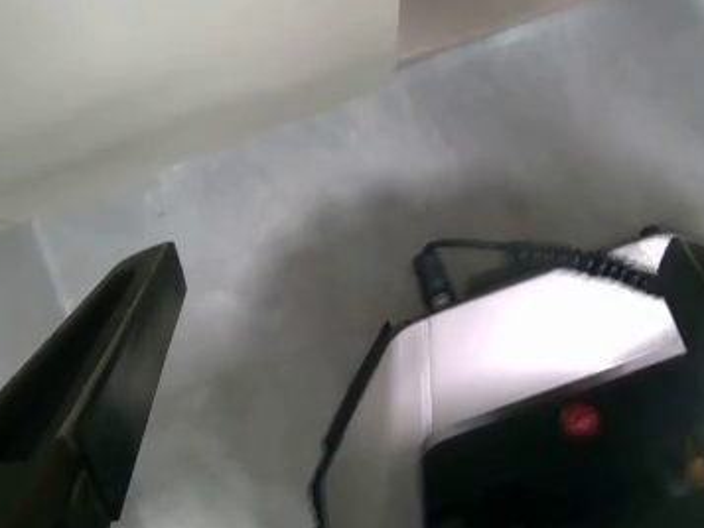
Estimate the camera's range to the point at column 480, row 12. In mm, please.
665
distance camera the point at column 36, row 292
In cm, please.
68.8
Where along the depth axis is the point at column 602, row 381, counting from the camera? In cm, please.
48.8
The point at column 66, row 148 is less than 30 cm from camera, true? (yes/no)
no
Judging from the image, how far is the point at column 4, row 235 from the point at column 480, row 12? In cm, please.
53.7
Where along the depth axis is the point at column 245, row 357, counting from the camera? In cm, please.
72.8
